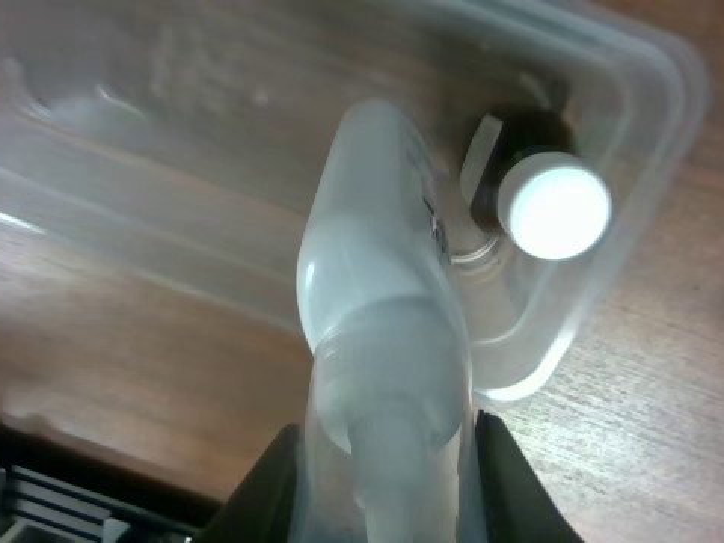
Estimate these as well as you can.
Operator: I need to know if point <679, 207> is closer than 40 cm to the camera. Write 1 for yes and 0 for no.
Robot: 1
Operator: distance from camera to point <201, 489>?
Robot: about 36.7 cm
Operator: When you look at this picture and think about how far things are from the camera, which would you say is nearer, point <279, 27> or point <291, 500>?
Robot: point <291, 500>
